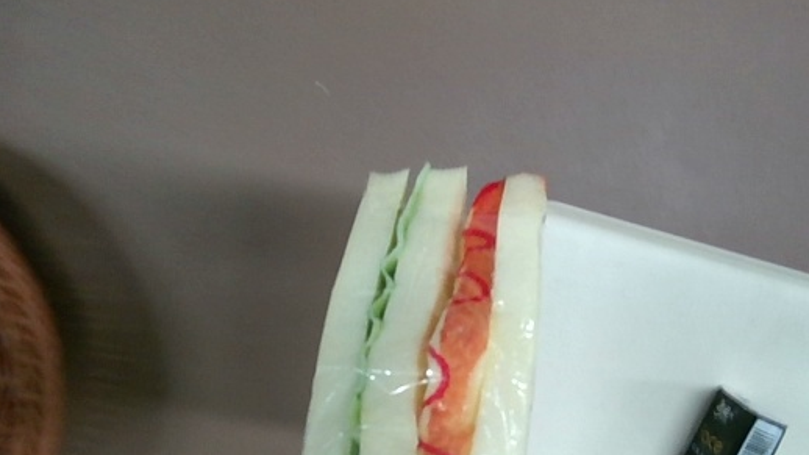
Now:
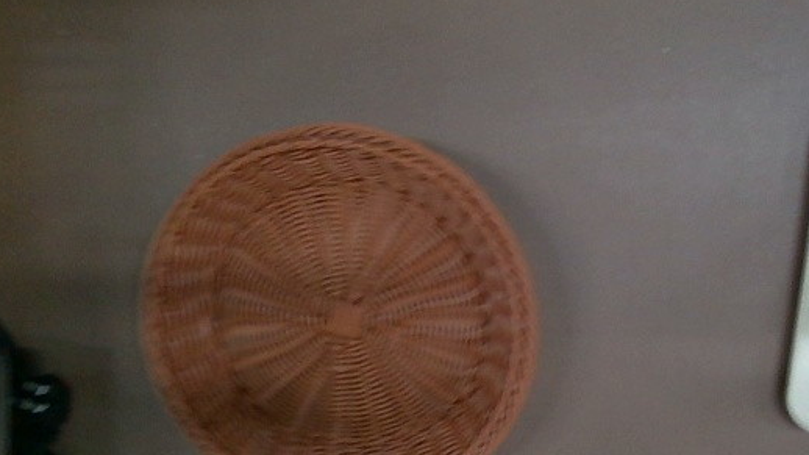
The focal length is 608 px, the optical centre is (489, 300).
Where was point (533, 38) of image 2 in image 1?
[154, 36]
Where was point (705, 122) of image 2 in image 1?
[364, 191]
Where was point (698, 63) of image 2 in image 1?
[365, 117]
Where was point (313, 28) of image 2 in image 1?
out of view
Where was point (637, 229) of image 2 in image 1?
[265, 303]
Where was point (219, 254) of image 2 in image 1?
out of view
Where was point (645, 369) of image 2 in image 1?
out of view
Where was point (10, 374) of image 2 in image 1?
out of view
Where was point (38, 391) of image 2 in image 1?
out of view
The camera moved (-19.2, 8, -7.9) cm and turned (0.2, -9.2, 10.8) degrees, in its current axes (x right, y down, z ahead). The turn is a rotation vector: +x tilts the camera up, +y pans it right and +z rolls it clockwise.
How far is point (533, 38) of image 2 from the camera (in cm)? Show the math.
Same point in image 1: (154, 36)
Lens distortion: small
Corrected for the turn = (154, 36) rotated by (-0.2, 9.2, -10.8) degrees = (233, 112)
Disparity in x = 233 − 533 = -300 px
Pixels from centre = 233 − 489 = -256 px
Depth = (focal length × move right − pixels from centre × move ahead) ÷ disparity = (608 × (-19.2) − (-256) × (-7.9)) ÷ (-300) = (-11673.6 − 2022.4) ÷ (-300) = -13696 ÷ (-300) = 45.7 cm
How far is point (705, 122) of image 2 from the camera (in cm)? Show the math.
Same point in image 1: (364, 191)
Lens distortion: small
Corrected for the turn = (364, 191) rotated by (-0.2, 9.2, -10.8) degrees = (445, 211)
Disparity in x = 445 − 705 = -260 px
Pixels from centre = 445 − 489 = -44 px
Depth = (focal length × move right − pixels from centre × move ahead) ÷ disparity = (608 × (-19.2) − (-44) × (-7.9)) ÷ (-260) = (-11673.6 − 347.6) ÷ (-260) = -12021.2 ÷ (-260) = 46.2 cm
